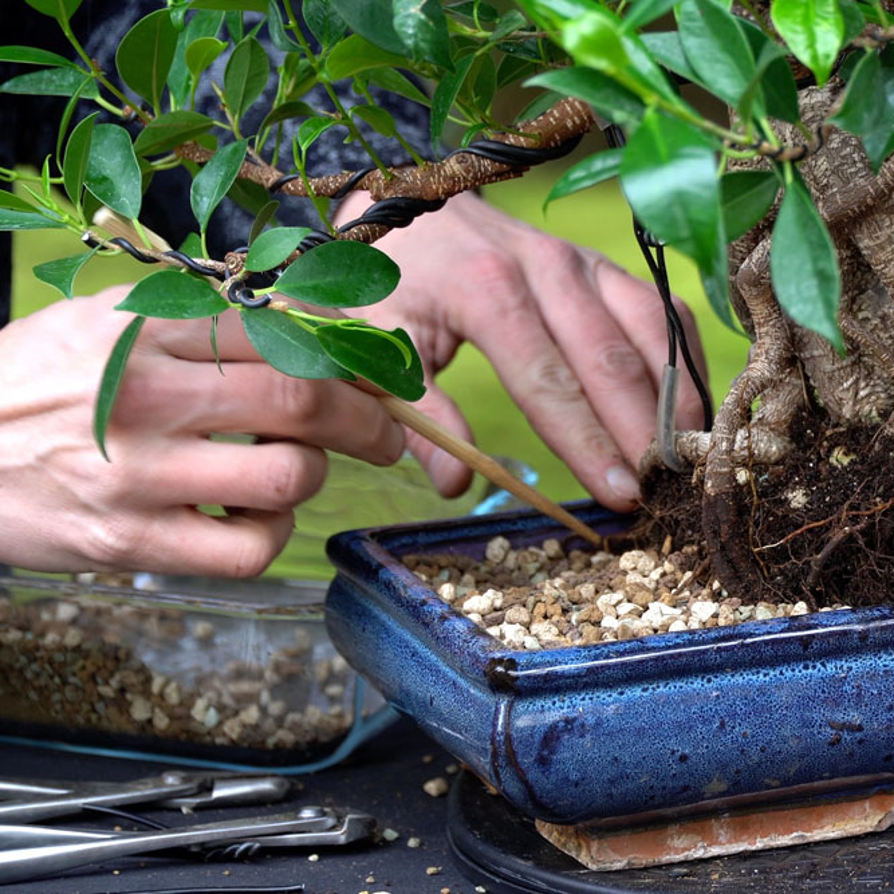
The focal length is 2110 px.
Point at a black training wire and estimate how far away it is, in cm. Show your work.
Pixel: (665, 294)
Endpoints: (609, 125), (711, 428)
Size in pixels = √((711 − 609)² + (428 − 125)²) = 320 px
Real size ≈ 8.9 cm
Depth = focal length × real size ÷ size in pixels = 2110 × 8.9 ÷ 320 = 58.7 cm
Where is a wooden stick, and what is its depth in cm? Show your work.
Pixel: (416, 418)
Endpoints: (98, 213), (601, 543)
Size in pixels = √((601 − 98)² + (543 − 213)²) = 602 px
Real size ≈ 17.8 cm
Depth = focal length × real size ÷ size in pixels = 2110 × 17.8 ÷ 602 = 62.4 cm
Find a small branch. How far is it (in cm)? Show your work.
Pixel: (426, 176)
Endpoints: (181, 156), (591, 128)
Size in pixels = √((591 − 181)² + (156 − 128)²) = 411 px
Real size ≈ 10.8 cm
Depth = focal length × real size ÷ size in pixels = 2110 × 10.8 ÷ 411 = 55.4 cm
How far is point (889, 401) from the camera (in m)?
0.603
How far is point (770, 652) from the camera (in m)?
0.513
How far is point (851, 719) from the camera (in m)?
0.518
